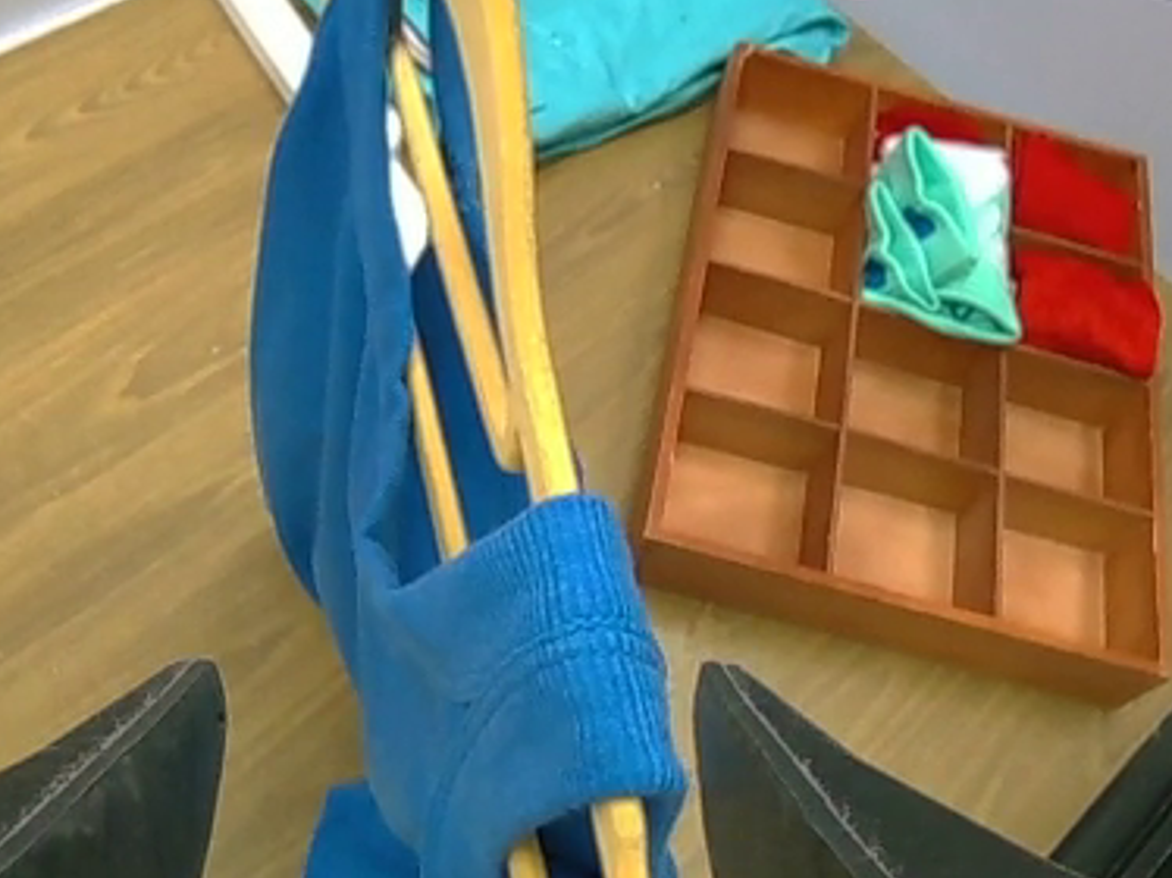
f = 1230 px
**Horizontal direction for moving the teal cloth at column 935, row 264 to the blue cloth at column 506, row 663? (left/right)**
Left.

**Would getting the blue cloth at column 506, row 663 to the teal cloth at column 935, row 264 involve moving it closer to the camera or farther from the camera?**
Farther.

**Given a maximum jaw aperture of 120 mm, is the teal cloth at column 935, row 264 too wide to be grasped between the jaws? Answer yes or no.**
No.

**In the frame, which way do you look from the blue cloth at column 506, row 663 to find the teal cloth at column 935, row 264: down or up?**
Up.

